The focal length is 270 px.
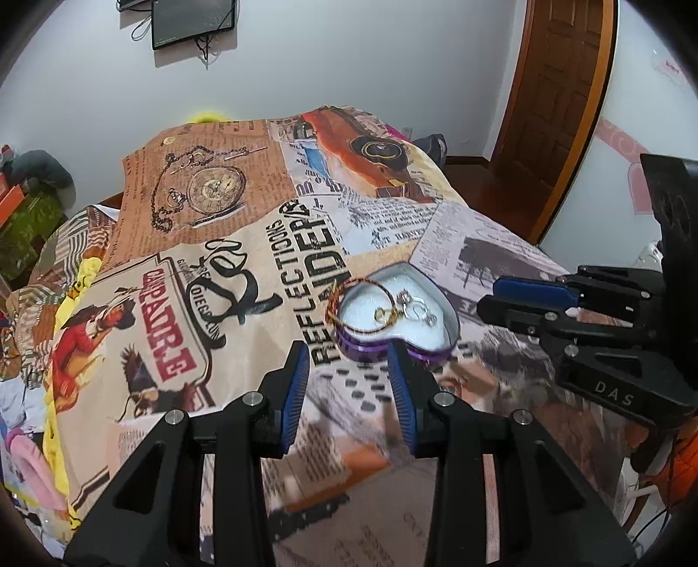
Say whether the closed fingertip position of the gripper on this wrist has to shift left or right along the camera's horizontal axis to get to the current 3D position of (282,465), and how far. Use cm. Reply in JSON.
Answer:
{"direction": "left", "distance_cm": 4.5}

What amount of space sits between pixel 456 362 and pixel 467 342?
0.03 metres

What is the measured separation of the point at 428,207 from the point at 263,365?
1.023ft

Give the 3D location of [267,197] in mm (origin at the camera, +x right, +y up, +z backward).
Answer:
(-154, 158, -473)

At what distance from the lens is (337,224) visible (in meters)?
0.32

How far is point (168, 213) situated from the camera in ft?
1.37

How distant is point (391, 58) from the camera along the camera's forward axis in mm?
1111

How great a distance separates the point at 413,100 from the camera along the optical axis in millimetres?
1377

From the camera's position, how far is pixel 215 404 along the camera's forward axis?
184 millimetres

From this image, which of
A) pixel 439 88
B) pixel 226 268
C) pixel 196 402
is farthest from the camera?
pixel 439 88

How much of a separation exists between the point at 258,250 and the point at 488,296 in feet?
0.79

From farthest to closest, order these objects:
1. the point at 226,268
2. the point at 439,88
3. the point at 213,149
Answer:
the point at 439,88 > the point at 213,149 > the point at 226,268

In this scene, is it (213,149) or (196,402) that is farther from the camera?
(213,149)

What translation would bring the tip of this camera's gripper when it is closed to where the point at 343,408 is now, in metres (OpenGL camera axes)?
(-0.004, -0.058, -0.051)

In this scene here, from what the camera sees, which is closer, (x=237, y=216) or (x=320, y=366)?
(x=320, y=366)

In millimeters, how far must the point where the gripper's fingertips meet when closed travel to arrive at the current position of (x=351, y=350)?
82

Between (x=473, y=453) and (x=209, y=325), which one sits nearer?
(x=473, y=453)

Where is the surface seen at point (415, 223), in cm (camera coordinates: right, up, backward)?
(8.8, 7.7, -34.6)

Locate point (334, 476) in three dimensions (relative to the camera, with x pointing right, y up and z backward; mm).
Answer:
(-10, -128, -142)

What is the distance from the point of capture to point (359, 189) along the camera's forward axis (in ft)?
1.82

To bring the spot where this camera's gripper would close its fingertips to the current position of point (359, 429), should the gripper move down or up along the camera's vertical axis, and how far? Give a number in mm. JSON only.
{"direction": "down", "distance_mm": 70}

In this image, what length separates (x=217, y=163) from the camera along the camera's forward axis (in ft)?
1.65

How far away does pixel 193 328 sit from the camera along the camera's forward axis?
0.24 metres

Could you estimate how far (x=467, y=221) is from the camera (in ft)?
1.19

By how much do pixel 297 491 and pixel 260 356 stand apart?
0.11 metres

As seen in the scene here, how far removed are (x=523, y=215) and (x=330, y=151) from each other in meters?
1.55

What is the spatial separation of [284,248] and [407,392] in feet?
0.76
